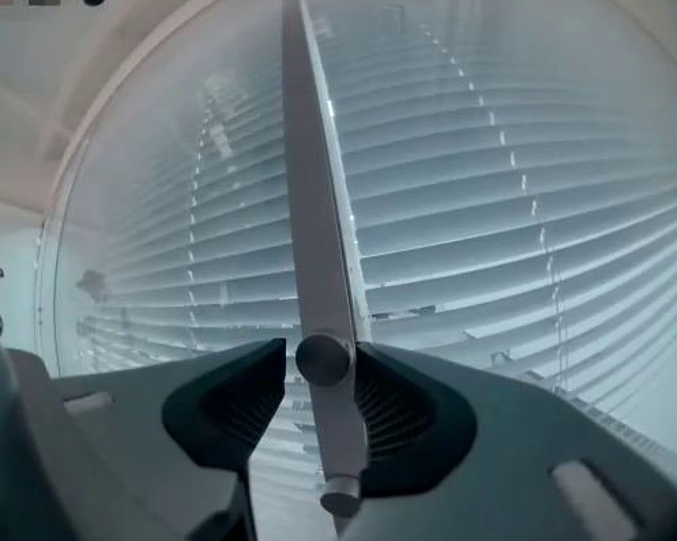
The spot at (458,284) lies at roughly 133 mm from the camera.
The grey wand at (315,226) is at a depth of 117 mm.
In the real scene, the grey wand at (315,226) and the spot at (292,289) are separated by 69 mm, point to point.
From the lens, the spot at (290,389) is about 163 mm away.
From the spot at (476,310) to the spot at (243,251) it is 198 mm.
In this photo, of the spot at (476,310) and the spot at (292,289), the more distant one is the spot at (292,289).
